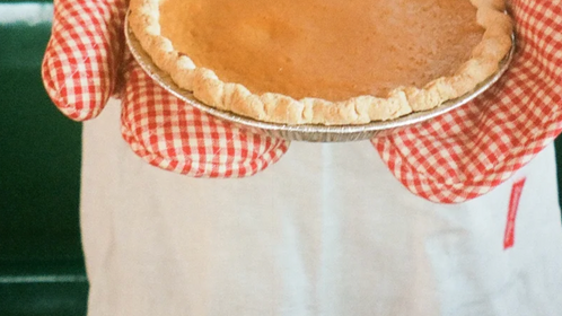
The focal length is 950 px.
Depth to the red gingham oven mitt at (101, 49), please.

about 23.4 inches

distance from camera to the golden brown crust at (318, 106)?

about 22.2 inches

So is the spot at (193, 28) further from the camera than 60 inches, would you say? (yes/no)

no

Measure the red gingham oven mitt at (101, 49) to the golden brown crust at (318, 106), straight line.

about 5.7 inches

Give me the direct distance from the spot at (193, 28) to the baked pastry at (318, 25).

about 3.3 inches

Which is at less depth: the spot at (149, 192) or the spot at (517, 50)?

the spot at (517, 50)

